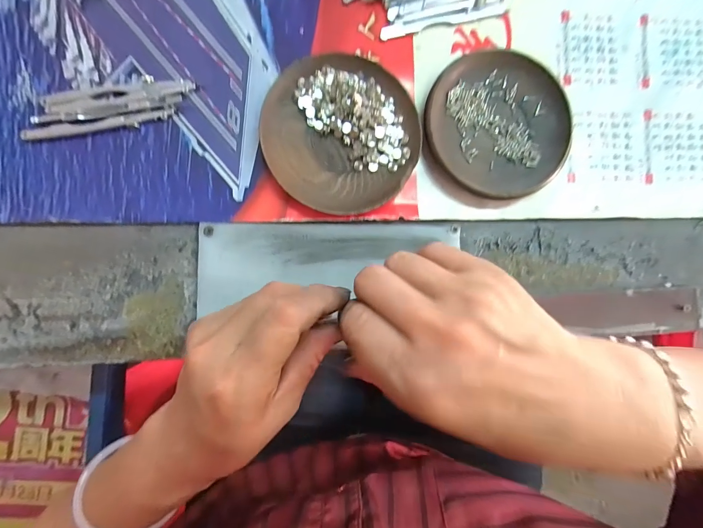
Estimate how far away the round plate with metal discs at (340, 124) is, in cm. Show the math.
Edge pixels: (258, 134), (422, 134)
Physical size ≈ 12.3 cm
Apparent size = 422 - 258 = 164 px
Focal length ≈ 340 px
Depth = focal length × physical size / apparent size = 340 × 12.3 / 164 = 25.5 cm
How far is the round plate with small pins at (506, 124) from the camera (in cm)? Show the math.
Edge pixels: (498, 49), (498, 199)
Physical size ≈ 11.7 cm
Apparent size = 199 - 49 = 150 px
Depth = focal length × physical size / apparent size = 340 × 11.7 / 150 = 26.5 cm
